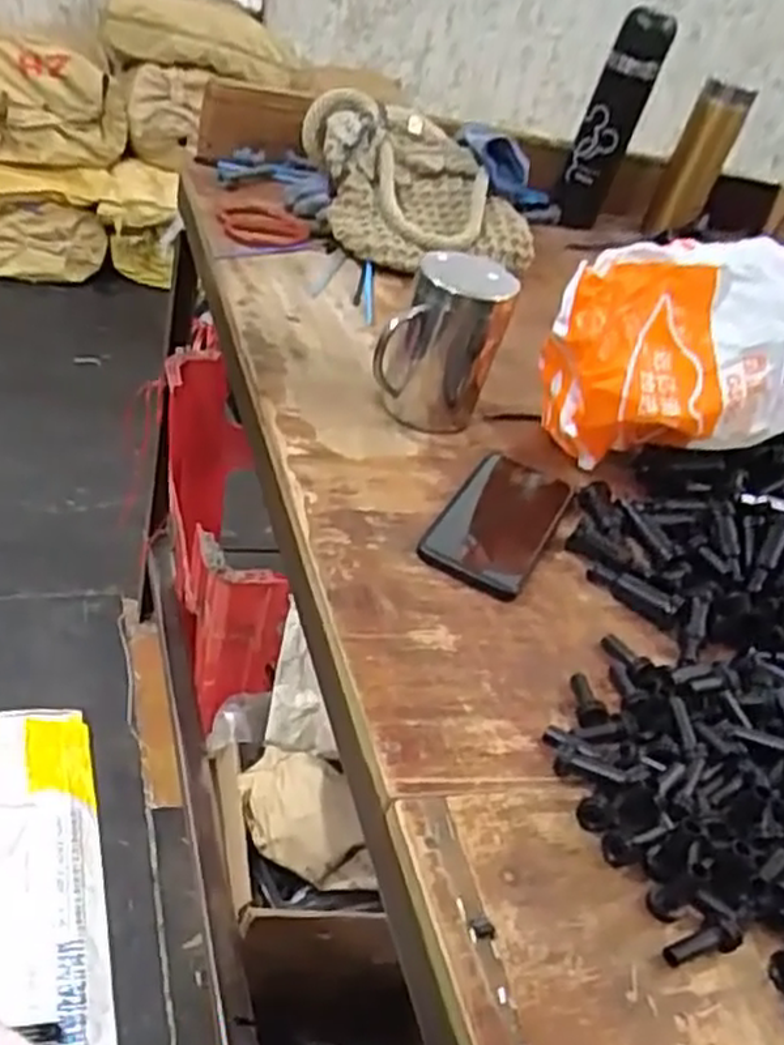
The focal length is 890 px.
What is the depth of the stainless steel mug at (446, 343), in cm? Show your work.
Opposite edges: (473, 254), (405, 427)
True span ≈ 14.8 cm
Apparent span = √((473 - 405)² + (427 - 254)²) = 186 px
Distance from the camera = focal length × true span / apparent span = 890 × 14.8 / 186 = 70.8 cm
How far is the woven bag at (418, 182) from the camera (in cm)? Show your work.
Opposite edges: (306, 155), (532, 235)
True span ≈ 25.8 cm
Apparent span = √((532 - 306)² + (235 - 155)²) = 240 px
Distance from the camera = focal length × true span / apparent span = 890 × 25.8 / 240 = 95.7 cm
